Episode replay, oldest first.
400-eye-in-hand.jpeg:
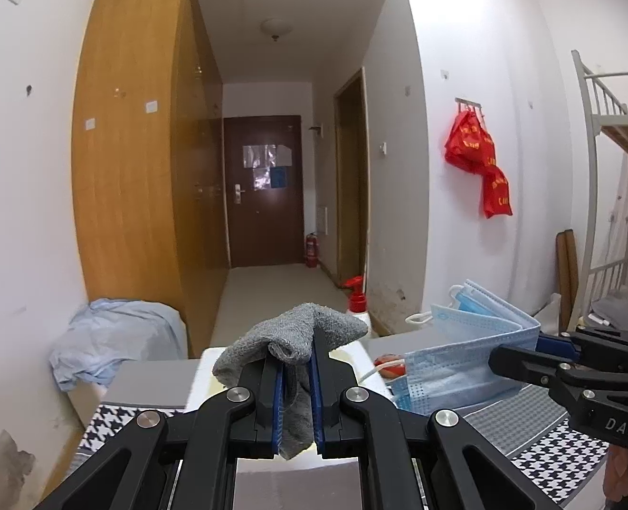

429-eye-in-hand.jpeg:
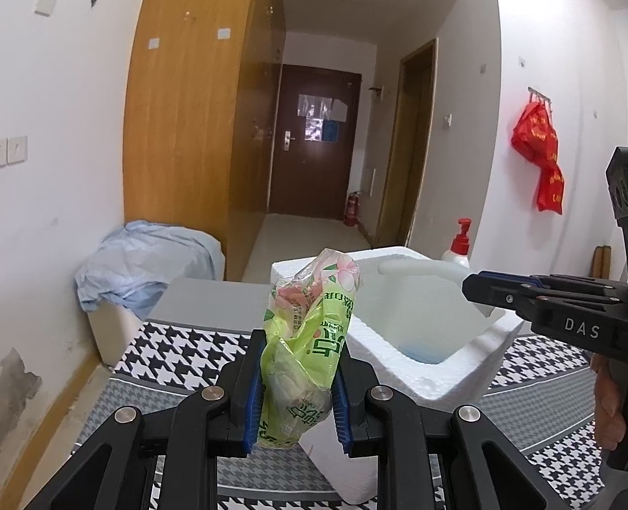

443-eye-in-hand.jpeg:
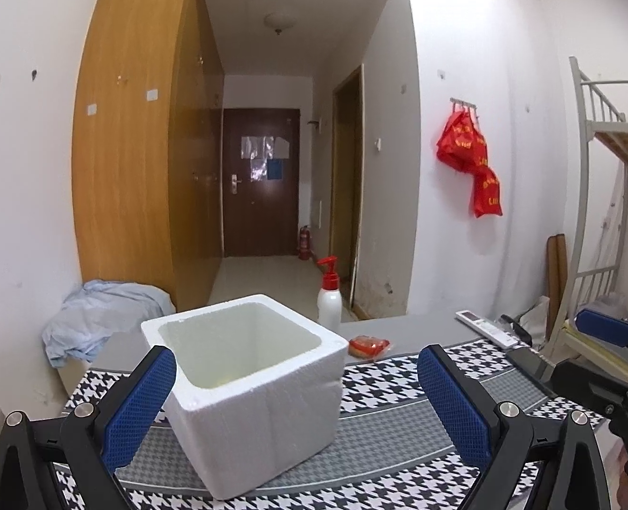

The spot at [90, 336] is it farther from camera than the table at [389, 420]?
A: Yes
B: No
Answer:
A
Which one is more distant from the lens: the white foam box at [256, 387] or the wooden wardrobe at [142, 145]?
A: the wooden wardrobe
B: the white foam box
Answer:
A
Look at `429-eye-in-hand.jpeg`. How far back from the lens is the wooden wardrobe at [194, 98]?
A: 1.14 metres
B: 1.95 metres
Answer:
A
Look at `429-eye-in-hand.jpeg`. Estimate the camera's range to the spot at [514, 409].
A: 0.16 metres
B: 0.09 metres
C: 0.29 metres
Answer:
C
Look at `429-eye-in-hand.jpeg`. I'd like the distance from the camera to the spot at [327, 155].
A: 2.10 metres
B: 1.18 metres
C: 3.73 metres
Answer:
C
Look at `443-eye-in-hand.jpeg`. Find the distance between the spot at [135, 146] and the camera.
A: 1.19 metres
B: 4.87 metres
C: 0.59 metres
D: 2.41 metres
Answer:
A
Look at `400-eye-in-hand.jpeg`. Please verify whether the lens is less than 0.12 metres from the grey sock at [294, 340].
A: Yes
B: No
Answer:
A
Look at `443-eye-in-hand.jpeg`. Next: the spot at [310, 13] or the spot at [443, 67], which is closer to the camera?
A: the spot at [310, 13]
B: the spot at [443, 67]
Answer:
B
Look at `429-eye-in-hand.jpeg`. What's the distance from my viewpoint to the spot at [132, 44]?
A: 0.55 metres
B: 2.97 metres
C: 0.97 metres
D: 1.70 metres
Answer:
C
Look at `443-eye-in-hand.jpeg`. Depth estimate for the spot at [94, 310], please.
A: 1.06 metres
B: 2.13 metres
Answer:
A
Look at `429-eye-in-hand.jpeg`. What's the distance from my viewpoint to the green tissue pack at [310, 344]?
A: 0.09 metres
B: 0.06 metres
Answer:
A
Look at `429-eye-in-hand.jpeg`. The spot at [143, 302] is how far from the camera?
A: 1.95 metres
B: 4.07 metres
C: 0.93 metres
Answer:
C
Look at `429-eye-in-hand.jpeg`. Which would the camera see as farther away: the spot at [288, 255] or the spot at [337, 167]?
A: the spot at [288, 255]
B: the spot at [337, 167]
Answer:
B
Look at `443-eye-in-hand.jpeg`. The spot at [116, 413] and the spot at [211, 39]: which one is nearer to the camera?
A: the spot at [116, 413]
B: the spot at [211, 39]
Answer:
A
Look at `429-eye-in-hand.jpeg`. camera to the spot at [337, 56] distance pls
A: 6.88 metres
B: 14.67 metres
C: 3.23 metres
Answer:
C
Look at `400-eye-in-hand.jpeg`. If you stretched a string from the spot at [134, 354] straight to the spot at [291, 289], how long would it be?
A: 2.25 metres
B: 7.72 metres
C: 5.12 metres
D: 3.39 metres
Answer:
A
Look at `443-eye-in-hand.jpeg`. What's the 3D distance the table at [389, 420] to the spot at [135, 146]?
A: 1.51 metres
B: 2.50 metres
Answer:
A
